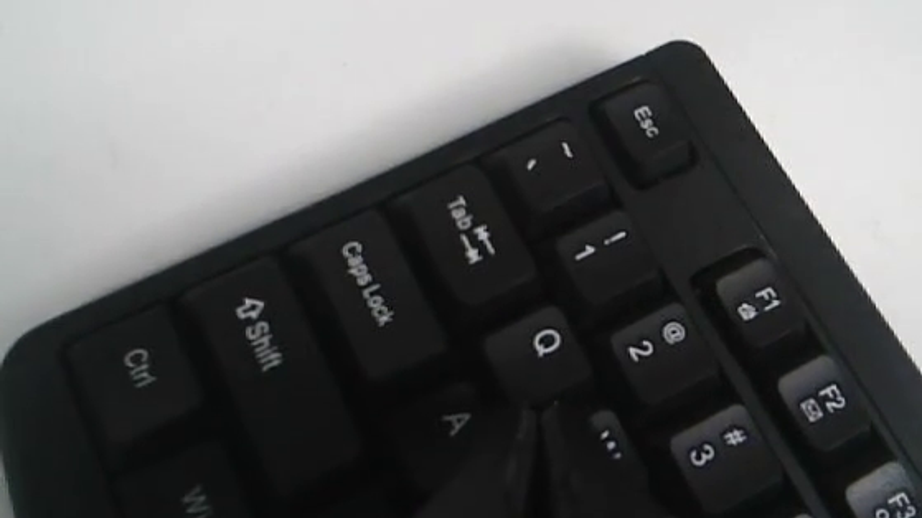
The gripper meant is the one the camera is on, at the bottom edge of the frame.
The keyboard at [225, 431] sideways from the fingers: how far in centimeters? A rough figure will do.
left: 5
Give me the depth of the keyboard. [centimeters] A rough figure will do. Leave out the unit.
13
